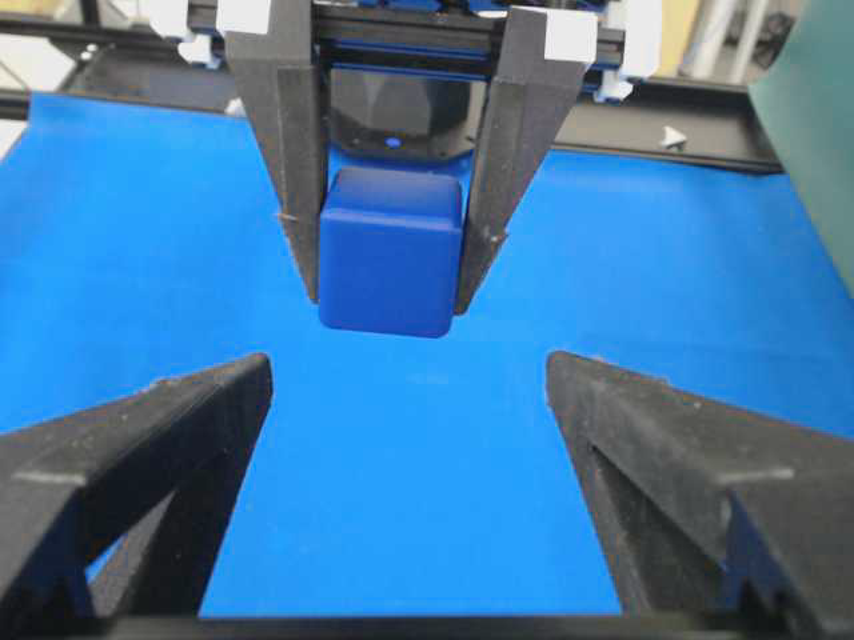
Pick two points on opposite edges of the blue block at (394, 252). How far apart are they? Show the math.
Physical size: about 3.5 cm
Edge pixels: (320, 245), (457, 258)
Size in the image = sqrt((457 - 320)^2 + (258 - 245)^2) = 138 px
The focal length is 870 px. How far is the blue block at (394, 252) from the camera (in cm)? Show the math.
Depth = focal length * physical size / size in the image = 870 * 3.5 / 138 = 22.1 cm
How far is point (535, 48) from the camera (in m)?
0.209
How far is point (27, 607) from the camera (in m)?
0.077
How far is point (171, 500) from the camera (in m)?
0.126
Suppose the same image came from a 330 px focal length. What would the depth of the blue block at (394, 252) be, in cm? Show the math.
Depth = focal length * physical size / size in the image = 330 * 3.5 / 138 = 8.4 cm
